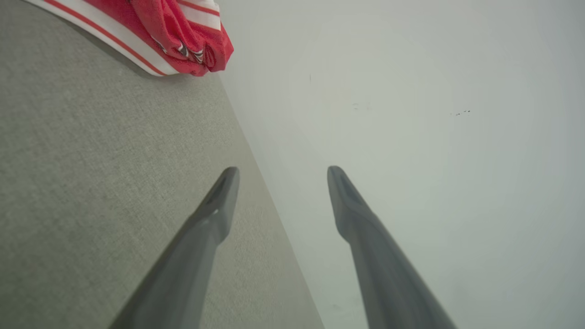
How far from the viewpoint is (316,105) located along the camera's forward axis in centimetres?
57.8

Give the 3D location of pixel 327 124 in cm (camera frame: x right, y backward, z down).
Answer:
(9.7, -59.4, -9.0)

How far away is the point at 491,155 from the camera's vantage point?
0.588 m

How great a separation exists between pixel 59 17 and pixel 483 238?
101.1cm

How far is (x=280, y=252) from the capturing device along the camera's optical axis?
0.421m

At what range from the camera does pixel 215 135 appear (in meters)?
0.311

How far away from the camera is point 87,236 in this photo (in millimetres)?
133

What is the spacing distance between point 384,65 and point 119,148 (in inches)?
21.88

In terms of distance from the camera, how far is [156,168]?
0.195m

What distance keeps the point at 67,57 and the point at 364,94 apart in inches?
21.41

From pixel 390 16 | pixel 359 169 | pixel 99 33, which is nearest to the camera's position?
pixel 99 33

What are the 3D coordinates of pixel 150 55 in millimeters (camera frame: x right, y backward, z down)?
(-124, -192, -91)

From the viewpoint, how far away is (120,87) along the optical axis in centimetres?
18.3

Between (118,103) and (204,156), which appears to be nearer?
(118,103)

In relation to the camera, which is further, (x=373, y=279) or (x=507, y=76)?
(x=507, y=76)

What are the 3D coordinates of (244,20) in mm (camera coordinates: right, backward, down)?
(-111, -521, -328)

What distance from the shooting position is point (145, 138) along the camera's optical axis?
0.193 m

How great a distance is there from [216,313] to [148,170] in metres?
0.155

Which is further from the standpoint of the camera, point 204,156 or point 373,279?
point 204,156

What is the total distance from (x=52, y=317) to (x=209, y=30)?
8.88 inches

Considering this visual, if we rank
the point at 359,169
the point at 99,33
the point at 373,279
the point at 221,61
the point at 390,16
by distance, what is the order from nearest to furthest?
the point at 373,279, the point at 99,33, the point at 221,61, the point at 390,16, the point at 359,169

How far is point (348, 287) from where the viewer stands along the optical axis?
0.797 meters

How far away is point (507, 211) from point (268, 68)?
2.675 ft
